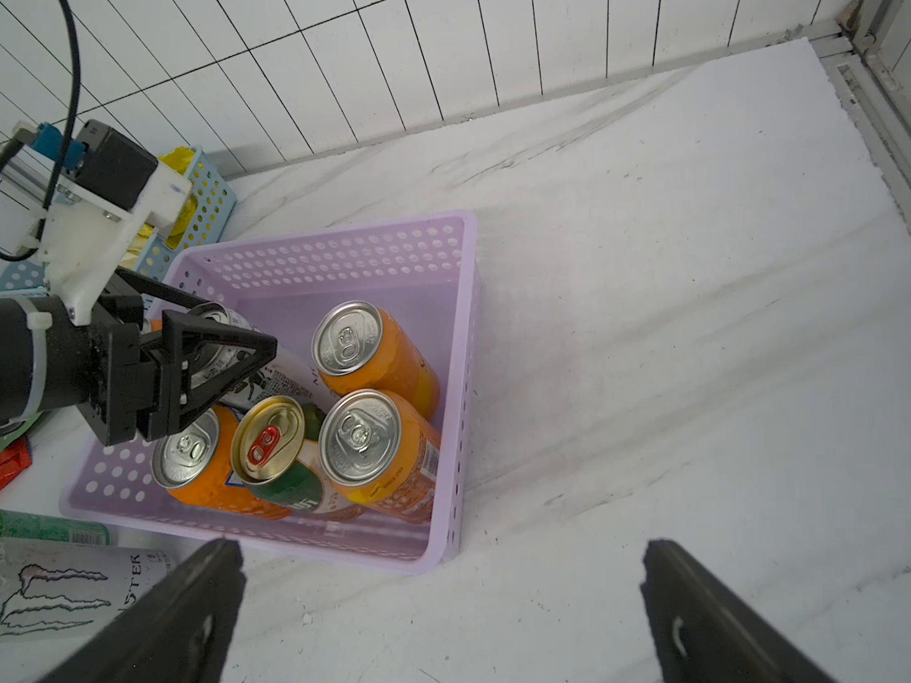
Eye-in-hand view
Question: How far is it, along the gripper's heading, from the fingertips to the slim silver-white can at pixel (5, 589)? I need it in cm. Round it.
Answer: I'd say 10 cm.

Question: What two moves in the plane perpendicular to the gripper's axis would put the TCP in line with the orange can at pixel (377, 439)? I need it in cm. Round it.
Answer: To center the orange can at pixel (377, 439) on the tool axis, the gripper moves 4 cm to the left and 8 cm down.

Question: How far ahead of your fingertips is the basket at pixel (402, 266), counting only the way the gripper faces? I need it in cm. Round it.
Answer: Looks like 34 cm.

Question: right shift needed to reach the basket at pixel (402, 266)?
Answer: no

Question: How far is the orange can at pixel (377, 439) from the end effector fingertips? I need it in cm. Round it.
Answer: The fingertips are 15 cm from the orange can at pixel (377, 439).

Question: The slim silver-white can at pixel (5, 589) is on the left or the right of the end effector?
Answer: Left for the slim silver-white can at pixel (5, 589).

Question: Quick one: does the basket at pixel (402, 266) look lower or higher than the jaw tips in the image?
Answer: The basket at pixel (402, 266) is higher in the image.

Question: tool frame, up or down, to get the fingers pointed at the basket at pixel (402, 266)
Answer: In gripper coordinates, pointing straight at the basket at pixel (402, 266) requires the gripper to move down.

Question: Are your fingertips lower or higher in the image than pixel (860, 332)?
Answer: The fingertips are lower in the image.

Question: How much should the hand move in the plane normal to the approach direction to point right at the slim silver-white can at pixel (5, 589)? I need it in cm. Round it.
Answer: The in-plane displacement from the gripper axis to the slim silver-white can at pixel (5, 589) amounts to 27 cm to the left and 16 cm down.

